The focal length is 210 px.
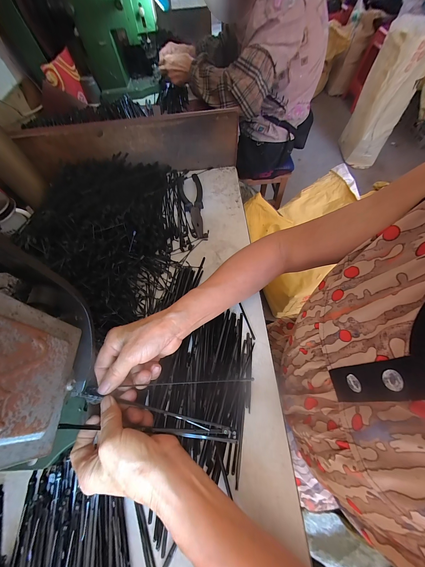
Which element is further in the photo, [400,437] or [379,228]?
[379,228]

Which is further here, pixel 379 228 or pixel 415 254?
pixel 379 228

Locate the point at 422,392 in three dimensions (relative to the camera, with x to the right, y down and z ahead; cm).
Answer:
(14.4, 7.5, 14.4)

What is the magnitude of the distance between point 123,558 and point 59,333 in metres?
0.250

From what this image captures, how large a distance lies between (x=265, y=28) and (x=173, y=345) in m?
0.814

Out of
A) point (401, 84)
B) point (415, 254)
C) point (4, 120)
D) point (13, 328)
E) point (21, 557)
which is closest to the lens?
point (13, 328)

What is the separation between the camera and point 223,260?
0.396 metres

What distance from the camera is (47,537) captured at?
8.53 inches

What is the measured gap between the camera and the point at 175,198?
47.9 centimetres

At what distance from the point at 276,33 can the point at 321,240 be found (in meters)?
0.670

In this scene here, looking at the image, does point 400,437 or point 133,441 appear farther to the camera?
point 133,441

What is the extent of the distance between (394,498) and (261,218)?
0.670m

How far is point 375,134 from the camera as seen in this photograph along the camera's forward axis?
148.0 centimetres

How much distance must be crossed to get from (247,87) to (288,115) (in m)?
0.214

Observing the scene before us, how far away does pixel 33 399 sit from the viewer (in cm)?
13.4

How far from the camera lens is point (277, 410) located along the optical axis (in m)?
0.275

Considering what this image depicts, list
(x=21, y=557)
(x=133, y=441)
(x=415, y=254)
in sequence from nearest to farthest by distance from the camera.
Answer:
(x=415, y=254)
(x=133, y=441)
(x=21, y=557)

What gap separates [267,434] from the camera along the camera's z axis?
10.33 inches

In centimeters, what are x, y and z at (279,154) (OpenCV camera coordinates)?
(27.5, -52.7, 85.7)

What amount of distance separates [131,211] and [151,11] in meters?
0.686

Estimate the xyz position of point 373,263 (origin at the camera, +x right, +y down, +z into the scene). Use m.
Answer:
(0.154, -0.019, 0.201)

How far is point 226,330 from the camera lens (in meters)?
0.333

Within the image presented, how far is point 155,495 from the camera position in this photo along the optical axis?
0.557 feet
